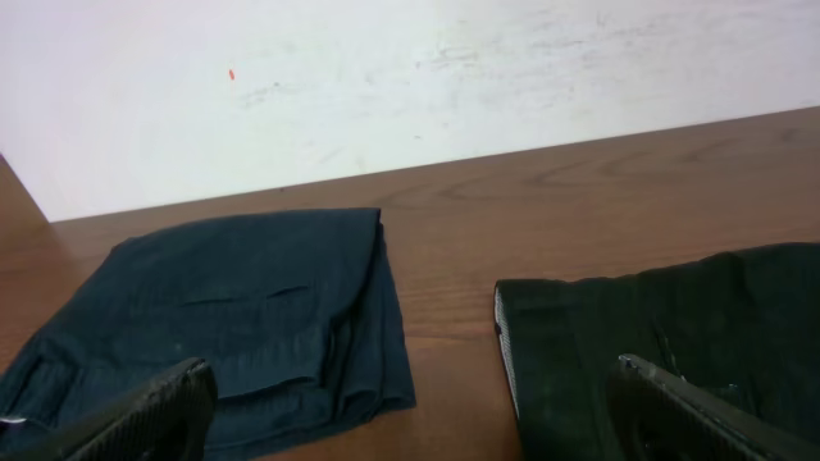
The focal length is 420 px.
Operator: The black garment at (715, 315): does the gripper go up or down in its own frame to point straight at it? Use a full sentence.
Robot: To aim directly at the black garment at (715, 315), the end effector must shift, in its own frame, down.
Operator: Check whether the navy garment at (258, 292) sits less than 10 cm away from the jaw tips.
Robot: no
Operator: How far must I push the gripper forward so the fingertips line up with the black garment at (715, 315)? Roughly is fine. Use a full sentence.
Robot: In the gripper's forward direction, the gap from the tips to the black garment at (715, 315) measures 16 cm.
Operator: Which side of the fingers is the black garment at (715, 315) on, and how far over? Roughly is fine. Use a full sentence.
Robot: I need to move sideways to line up with the black garment at (715, 315), and the move is 21 cm to the right.
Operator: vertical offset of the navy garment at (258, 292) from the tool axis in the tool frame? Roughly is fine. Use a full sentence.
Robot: The up/down offset of the navy garment at (258, 292) from the tool axis, in the gripper's own frame, is 11 cm down.
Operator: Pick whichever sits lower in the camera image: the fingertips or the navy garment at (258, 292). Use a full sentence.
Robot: The fingertips are lower in the camera image.
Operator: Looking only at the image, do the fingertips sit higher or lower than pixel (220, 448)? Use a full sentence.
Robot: In the image, the fingertips appear higher than pixel (220, 448).
